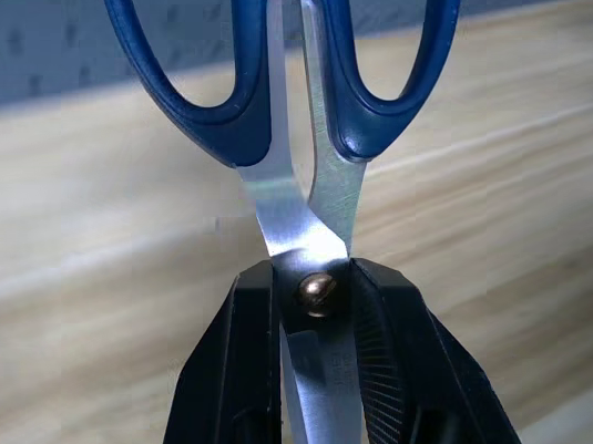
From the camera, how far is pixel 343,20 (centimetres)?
9.4
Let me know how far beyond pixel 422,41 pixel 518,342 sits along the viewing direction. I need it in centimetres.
9.3
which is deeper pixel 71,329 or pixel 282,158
pixel 71,329
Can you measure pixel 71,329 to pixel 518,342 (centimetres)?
19.2
